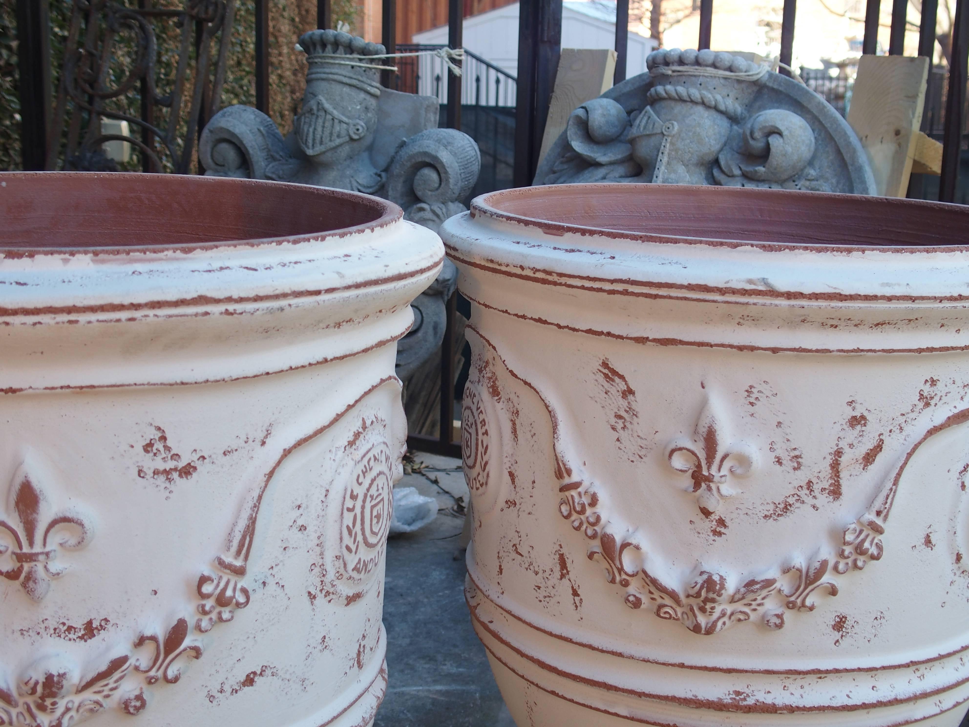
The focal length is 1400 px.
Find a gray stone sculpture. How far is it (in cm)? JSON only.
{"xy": [359, 155], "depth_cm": 261.1}
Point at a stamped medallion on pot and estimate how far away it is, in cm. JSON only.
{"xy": [367, 512], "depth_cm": 164.0}
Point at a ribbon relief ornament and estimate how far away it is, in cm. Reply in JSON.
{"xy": [704, 582], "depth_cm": 165.6}
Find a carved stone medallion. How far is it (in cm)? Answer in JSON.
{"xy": [708, 130], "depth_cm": 236.1}
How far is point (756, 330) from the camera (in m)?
1.591
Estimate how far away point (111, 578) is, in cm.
149.3
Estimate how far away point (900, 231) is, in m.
1.960
